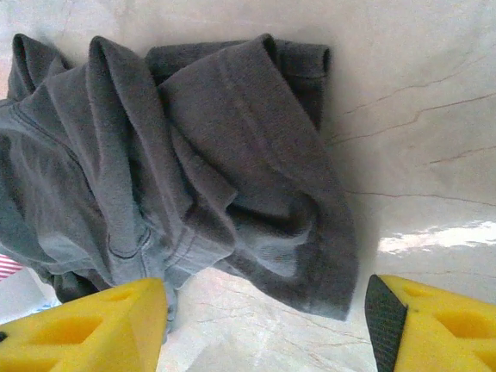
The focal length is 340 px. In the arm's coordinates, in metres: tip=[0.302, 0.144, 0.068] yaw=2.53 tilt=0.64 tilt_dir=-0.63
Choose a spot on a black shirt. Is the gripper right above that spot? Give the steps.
Black shirt: at (203, 173)
Spot straight below the gripper: (341, 213)
Error right in the picture ≈ -0.048 m
Error up in the picture ≈ 0.013 m
Picture right, in the arm's axes = (cos(yaw), sin(yaw)) = (cos(2.53), sin(2.53)) = (-0.819, 0.574)
Picture up, in the arm's axes = (-sin(yaw), cos(yaw)) = (-0.574, -0.819)
Move = error right × picture right + error up × picture up = -0.048 × (-0.819, 0.574) + 0.013 × (-0.574, -0.819) = (0.032, -0.038) m
Target = tip + move = (0.302, 0.144) + (0.032, -0.038) = (0.334, 0.106) m
Distance to move = √(0.032² + (-0.038)²) = 0.050 m
Lined up (within 0.02 m)? 0.050 ≥ 0.02, so no
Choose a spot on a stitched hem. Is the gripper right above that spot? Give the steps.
Stitched hem: at (325, 277)
Spot straight below the gripper: (341, 213)
Error right in the picture ≈ -0.005 m
Error up in the picture ≈ -0.035 m
Picture right, in the arm's axes = (cos(yaw), sin(yaw)) = (cos(2.53), sin(2.53)) = (-0.819, 0.574)
Picture up, in the arm's axes = (-sin(yaw), cos(yaw)) = (-0.574, -0.819)
Move = error right × picture right + error up × picture up = -0.005 × (-0.819, 0.574) + (-0.035) × (-0.574, -0.819) = (0.024, 0.026) m
Target = tip + move = (0.302, 0.144) + (0.024, 0.026) = (0.326, 0.170) m
Distance to move = √(0.024² + 0.026²) = 0.035 m
Lined up (within 0.02 m)? 0.035 ≥ 0.02, so no
